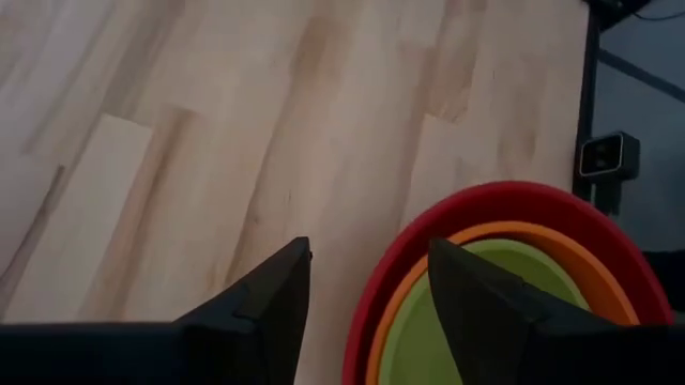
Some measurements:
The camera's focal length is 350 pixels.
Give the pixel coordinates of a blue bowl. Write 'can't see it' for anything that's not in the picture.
can't see it
Which has the lower depth value, the spot at x=543, y=51 or the orange bowl located at x=514, y=229? Write 'can't see it' for anything that's not in the picture.
the orange bowl located at x=514, y=229
